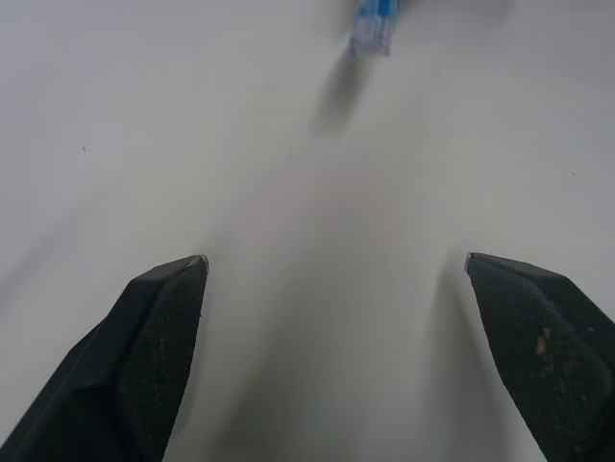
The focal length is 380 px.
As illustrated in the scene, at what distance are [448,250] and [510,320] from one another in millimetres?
37

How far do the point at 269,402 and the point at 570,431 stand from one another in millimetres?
63

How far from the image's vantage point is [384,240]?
117mm

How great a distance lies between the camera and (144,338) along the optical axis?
65 mm

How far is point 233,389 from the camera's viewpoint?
0.10m

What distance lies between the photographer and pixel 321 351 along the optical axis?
0.333ft

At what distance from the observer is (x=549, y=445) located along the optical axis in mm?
68

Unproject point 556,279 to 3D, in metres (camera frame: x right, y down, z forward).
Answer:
(0.048, 0.009, 0.073)

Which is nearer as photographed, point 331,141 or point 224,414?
point 224,414

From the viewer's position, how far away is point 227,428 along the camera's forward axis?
0.09m

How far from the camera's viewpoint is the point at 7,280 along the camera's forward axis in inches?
4.44

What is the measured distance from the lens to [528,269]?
0.08 metres

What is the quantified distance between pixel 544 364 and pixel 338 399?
4.8 cm

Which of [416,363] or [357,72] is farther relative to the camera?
[357,72]

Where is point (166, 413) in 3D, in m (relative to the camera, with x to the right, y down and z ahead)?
(-0.027, 0.035, 0.072)

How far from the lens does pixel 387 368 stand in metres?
0.10

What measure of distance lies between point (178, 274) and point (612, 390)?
78 mm

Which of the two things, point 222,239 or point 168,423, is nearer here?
point 168,423

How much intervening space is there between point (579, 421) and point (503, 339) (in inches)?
0.93

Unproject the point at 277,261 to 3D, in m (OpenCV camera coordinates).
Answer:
(-0.009, 0.009, 0.113)

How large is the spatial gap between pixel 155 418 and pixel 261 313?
0.139 feet

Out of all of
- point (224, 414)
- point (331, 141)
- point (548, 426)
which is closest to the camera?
point (548, 426)

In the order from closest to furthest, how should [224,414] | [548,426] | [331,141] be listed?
1. [548,426]
2. [224,414]
3. [331,141]
